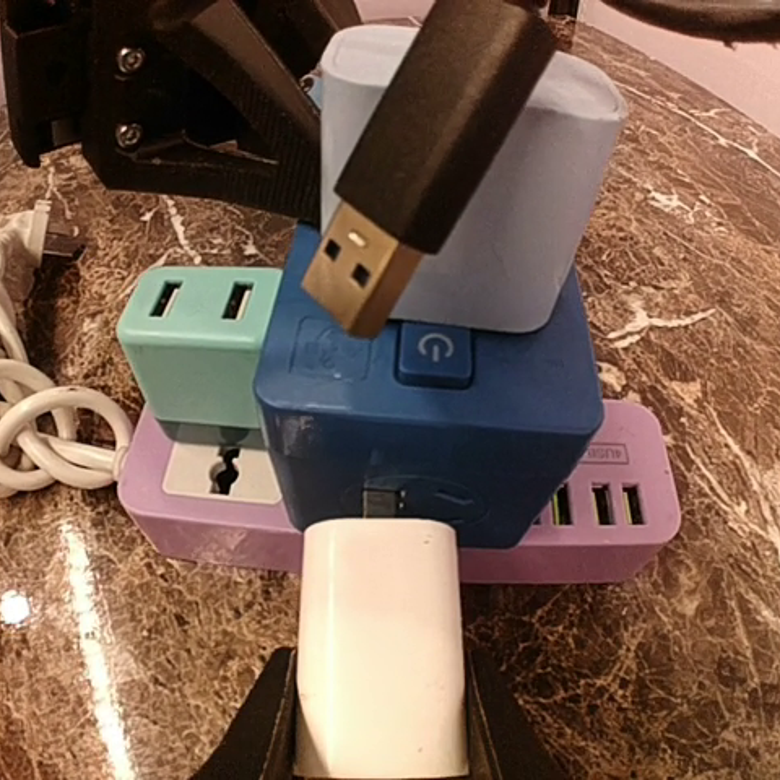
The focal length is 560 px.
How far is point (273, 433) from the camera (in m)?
0.094
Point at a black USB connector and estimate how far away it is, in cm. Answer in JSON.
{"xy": [476, 60], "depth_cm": 5.5}
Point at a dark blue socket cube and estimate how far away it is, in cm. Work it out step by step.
Pixel: (472, 423)
Edge pixels: (257, 369), (596, 428)
Size in pixels = √((596 − 257)² + (428 − 369)²) = 344 px
Real size ≈ 5.7 cm
Depth = focal length × real size ÷ size in pixels = 560 × 5.7 ÷ 344 = 9.3 cm
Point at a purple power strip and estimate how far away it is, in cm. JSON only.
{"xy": [619, 519], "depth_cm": 14.0}
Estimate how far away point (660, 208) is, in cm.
28.6
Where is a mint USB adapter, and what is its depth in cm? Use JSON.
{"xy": [194, 324], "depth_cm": 11.7}
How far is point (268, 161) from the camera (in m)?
0.107
